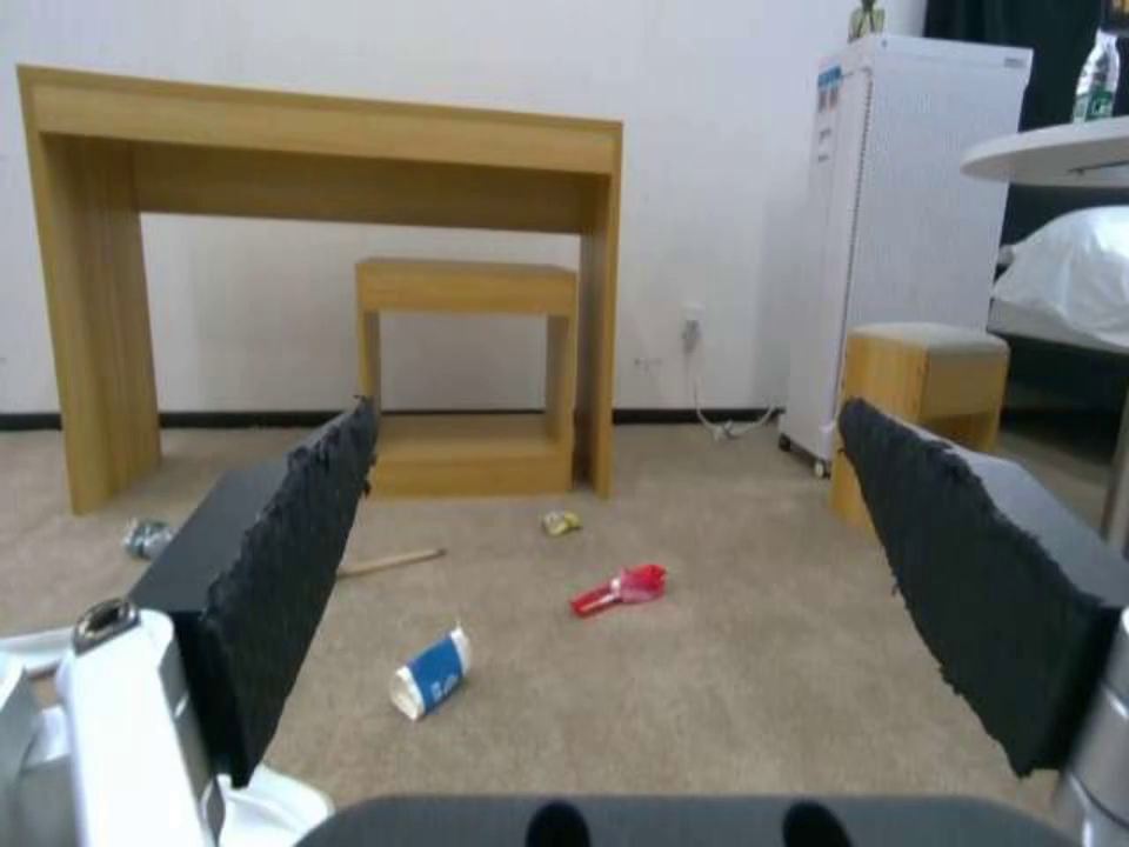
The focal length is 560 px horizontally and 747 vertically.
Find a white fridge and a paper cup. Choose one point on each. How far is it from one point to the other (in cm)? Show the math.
White fridge: pixel (900, 234), depth: about 175.5 cm
Paper cup: pixel (429, 674), depth: about 89.1 cm
Gap across the image: about 147.5 cm
Depth gap = 175.5 - 89.1 = 86.4 cm
Total distance = sqrt(gap across the image^2 + depth gap^2) = sqrt(147.5^2 + 86.4^2) = 170.9 cm
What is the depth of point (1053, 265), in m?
2.21
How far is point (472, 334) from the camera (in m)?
2.14
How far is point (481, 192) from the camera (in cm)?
177.4
